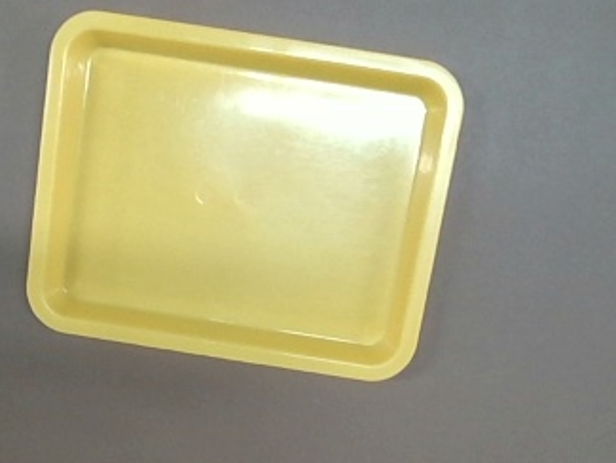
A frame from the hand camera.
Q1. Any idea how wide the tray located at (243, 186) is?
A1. ~0.329 metres

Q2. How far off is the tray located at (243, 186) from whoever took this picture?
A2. ~0.624 metres

